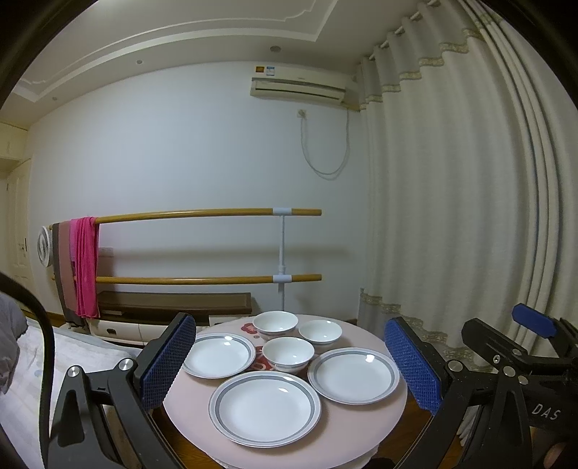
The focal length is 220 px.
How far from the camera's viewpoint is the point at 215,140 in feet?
5.307

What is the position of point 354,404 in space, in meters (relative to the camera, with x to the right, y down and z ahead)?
(0.130, 0.306, 0.363)

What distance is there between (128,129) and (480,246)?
8.778ft

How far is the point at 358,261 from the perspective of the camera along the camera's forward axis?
199.0cm

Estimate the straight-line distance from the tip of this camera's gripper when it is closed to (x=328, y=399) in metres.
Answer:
0.397

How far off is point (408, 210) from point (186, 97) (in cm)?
202.6

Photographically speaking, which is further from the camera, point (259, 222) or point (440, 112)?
point (259, 222)

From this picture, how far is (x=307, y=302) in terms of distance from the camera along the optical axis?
1.990 meters

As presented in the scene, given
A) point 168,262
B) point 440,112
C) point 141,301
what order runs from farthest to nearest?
1. point 168,262
2. point 141,301
3. point 440,112

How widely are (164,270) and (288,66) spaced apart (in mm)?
2174

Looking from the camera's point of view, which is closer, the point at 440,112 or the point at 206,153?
the point at 440,112

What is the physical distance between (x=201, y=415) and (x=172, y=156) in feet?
6.120

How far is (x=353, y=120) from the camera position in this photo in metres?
1.768

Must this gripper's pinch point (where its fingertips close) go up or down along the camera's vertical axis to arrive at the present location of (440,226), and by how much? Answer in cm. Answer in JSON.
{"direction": "up", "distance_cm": 17.0}

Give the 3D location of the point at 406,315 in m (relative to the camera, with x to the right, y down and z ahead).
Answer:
(0.738, 0.395, 1.245)

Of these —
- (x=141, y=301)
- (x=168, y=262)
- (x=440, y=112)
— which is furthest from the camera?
(x=168, y=262)

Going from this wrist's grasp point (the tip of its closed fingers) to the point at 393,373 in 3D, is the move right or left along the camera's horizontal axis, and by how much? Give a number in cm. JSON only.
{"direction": "right", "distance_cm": 24.9}

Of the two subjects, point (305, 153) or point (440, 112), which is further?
point (305, 153)

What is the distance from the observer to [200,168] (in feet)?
5.356

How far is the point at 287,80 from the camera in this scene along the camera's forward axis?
146.1 centimetres

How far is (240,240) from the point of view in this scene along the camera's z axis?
178.2 cm

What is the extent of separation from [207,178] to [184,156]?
0.971 ft

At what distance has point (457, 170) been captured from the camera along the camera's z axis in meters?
0.800

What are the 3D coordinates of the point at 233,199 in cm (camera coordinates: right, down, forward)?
(-45.3, -42.6, 172.3)

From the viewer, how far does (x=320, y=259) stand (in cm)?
193.8

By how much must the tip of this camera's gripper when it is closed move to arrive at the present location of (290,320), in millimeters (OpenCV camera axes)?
(3, 166, 514)

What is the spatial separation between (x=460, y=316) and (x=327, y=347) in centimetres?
72.5
